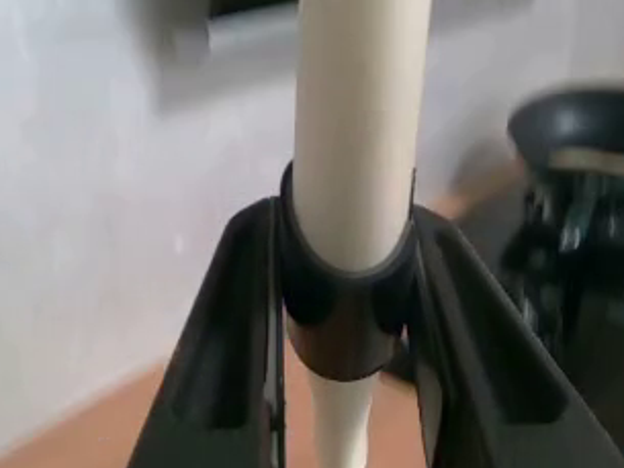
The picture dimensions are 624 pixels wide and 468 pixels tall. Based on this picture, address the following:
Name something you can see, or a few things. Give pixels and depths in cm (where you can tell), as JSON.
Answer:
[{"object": "knife handle", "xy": [361, 86]}, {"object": "dark pan", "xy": [604, 131], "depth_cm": 107.8}]

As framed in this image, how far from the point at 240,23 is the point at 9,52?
0.21m

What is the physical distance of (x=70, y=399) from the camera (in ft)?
2.41

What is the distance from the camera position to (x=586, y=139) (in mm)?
1088

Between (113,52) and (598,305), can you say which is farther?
(598,305)

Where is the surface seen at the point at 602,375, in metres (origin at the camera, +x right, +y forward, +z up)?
(0.324, 0.748, -0.159)

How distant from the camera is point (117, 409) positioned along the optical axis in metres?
0.70

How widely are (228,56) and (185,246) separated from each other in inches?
9.15

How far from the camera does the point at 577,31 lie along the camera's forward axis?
1.31 meters

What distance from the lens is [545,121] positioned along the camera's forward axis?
3.549 ft

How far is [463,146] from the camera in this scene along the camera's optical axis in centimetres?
115.5

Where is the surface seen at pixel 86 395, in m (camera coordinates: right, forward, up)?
(-0.254, 0.732, -0.182)

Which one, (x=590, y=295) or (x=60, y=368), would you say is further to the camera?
(x=590, y=295)

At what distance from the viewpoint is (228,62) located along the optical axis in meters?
0.78

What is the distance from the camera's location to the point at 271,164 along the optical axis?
0.89m

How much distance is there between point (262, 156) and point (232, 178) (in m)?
0.06

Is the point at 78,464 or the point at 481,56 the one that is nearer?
the point at 78,464

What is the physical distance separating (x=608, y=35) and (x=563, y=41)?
0.21 m
